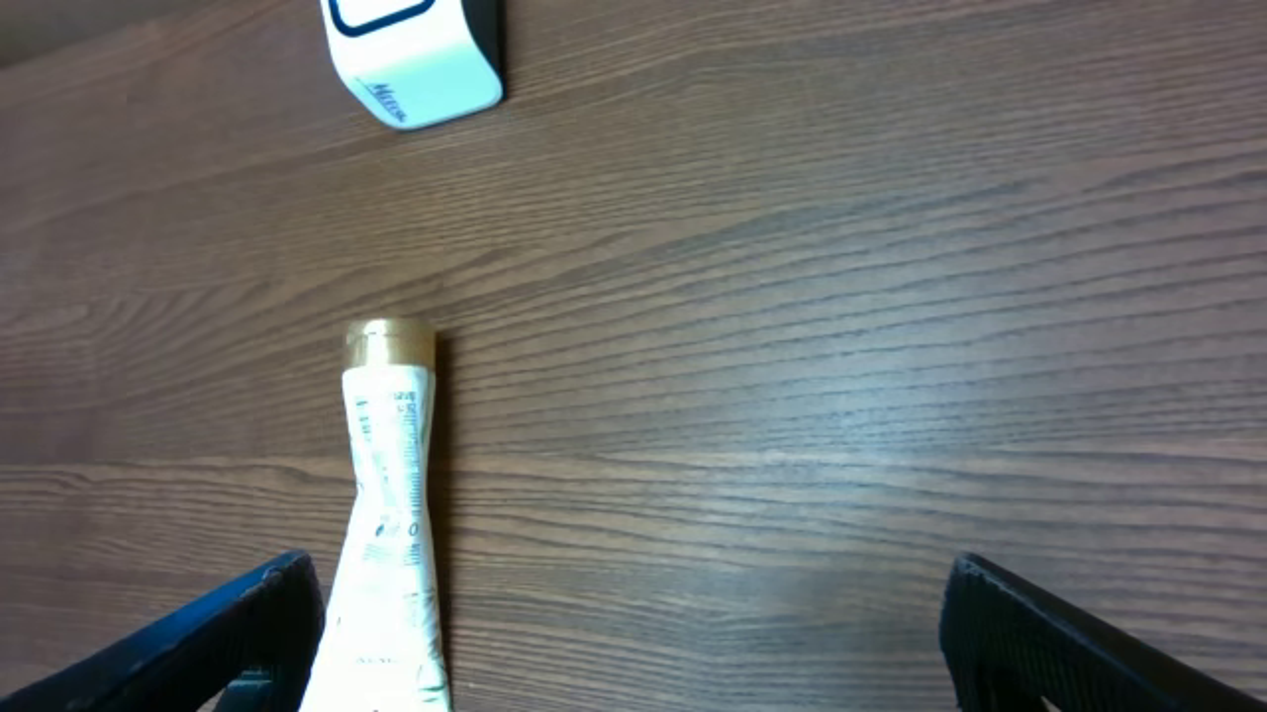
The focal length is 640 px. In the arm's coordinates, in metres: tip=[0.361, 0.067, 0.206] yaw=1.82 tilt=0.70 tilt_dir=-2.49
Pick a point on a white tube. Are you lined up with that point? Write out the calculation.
White tube: pixel (381, 661)
Spot straight below the gripper: (776, 522)
Gap right in the picture ≈ -0.187 m
Gap up in the picture ≈ -0.069 m
Picture right, in the arm's axes = (cos(yaw), sin(yaw)) = (cos(1.82), sin(1.82)) = (-0.247, 0.969)
Picture up, in the arm's axes = (-sin(yaw), cos(yaw)) = (-0.969, -0.247)
Move = gap right × picture right + gap up × picture up = -0.187 × (-0.247, 0.969) + (-0.069) × (-0.969, -0.247) = (0.113, -0.164) m
Target = tip + move = (0.361, 0.067) + (0.113, -0.164) = (0.474, -0.097) m
Distance to move = √(0.113² + (-0.164)²) = 0.199 m
Lined up (within 0.02 m)? 0.199 ≥ 0.02, so no
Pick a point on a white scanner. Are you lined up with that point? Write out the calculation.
White scanner: pixel (416, 48)
Spot straight below the gripper: (776, 522)
Gap right in the picture ≈ -0.179 m
Gap up in the picture ≈ 0.252 m
Picture right, in the arm's axes = (cos(yaw), sin(yaw)) = (cos(1.82), sin(1.82)) = (-0.247, 0.969)
Picture up, in the arm's axes = (-sin(yaw), cos(yaw)) = (-0.969, -0.247)
Move = gap right × picture right + gap up × picture up = -0.179 × (-0.247, 0.969) + 0.252 × (-0.969, -0.247) = (-0.200, -0.236) m
Target = tip + move = (0.361, 0.067) + (-0.200, -0.236) = (0.161, -0.169) m
Distance to move = √((-0.200)² + (-0.236)²) = 0.309 m
Lined up (within 0.02 m)? 0.309 ≥ 0.02, so no
